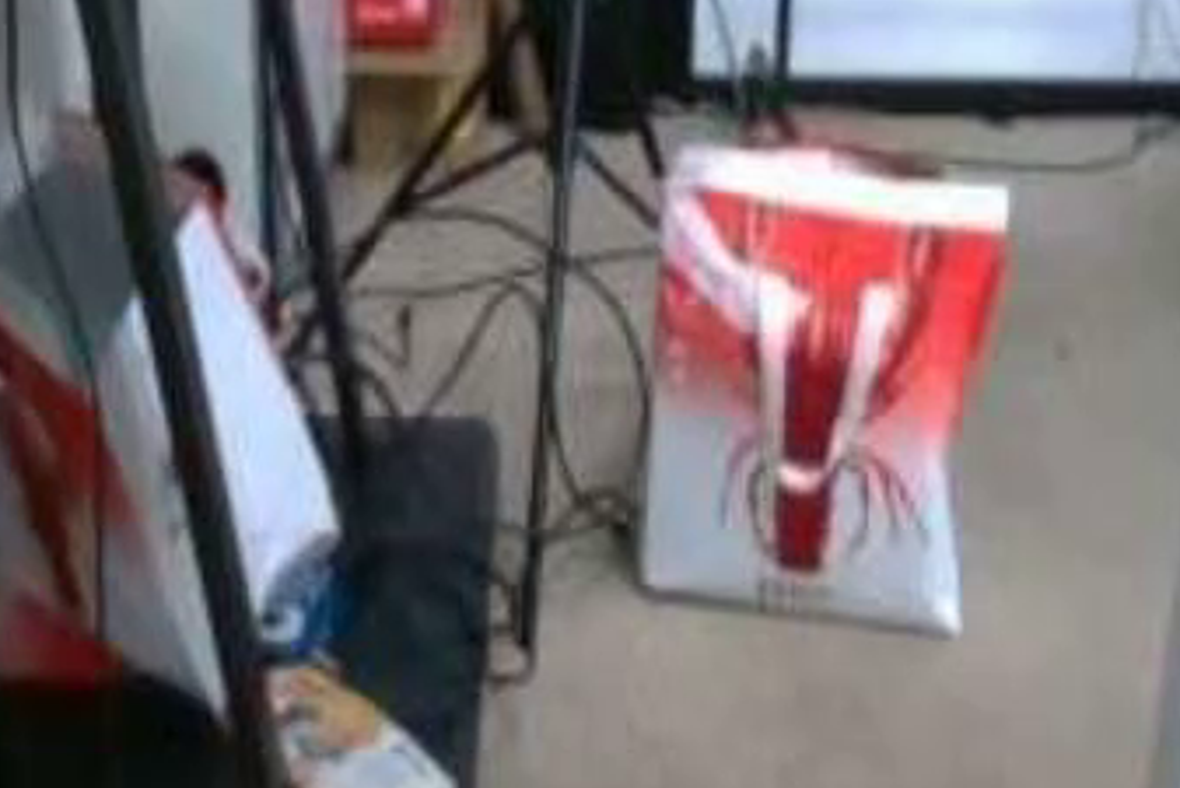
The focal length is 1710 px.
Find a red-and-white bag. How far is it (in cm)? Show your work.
Position in the image: (828, 281)
Edges: (655, 362), (961, 399)
Apparent size = √((961 - 655)² + (399 - 362)²) = 308 px
Actual size ≈ 25.9 cm
Distance from the camera = focal length · actual size / apparent size = 1710 · 25.9 / 308 = 143.8 cm
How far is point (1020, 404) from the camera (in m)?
1.894
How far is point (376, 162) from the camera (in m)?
2.486
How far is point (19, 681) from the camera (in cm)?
126.5
